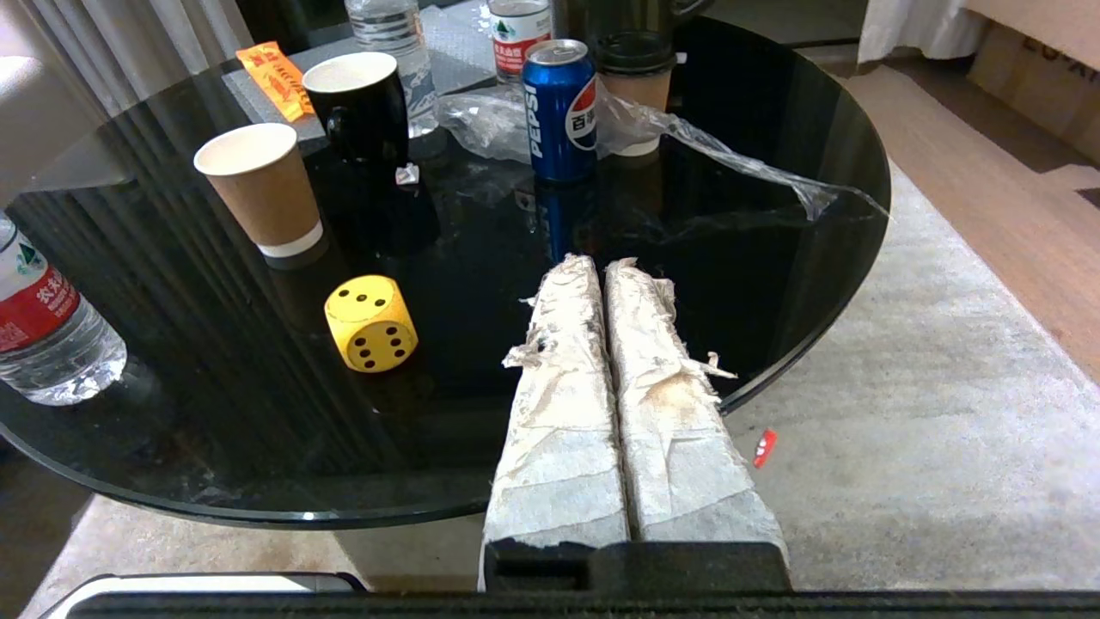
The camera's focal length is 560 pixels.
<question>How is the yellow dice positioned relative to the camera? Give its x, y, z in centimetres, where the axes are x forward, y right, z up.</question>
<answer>[36.0, -11.9, -0.4]</answer>
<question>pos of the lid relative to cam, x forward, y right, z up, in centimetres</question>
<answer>[48.3, 0.1, 22.8]</answer>
